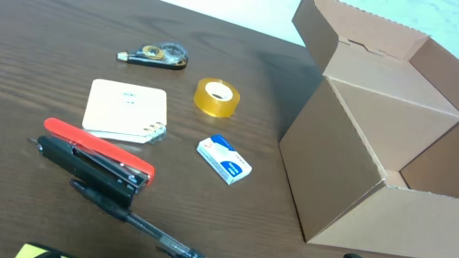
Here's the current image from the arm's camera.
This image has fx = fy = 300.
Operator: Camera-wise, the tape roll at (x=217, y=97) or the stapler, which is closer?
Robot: the stapler
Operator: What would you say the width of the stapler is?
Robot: Probably around 39 mm.
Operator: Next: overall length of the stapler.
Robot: I'd put the stapler at 94 mm.
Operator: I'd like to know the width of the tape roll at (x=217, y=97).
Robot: That'd be about 51 mm.
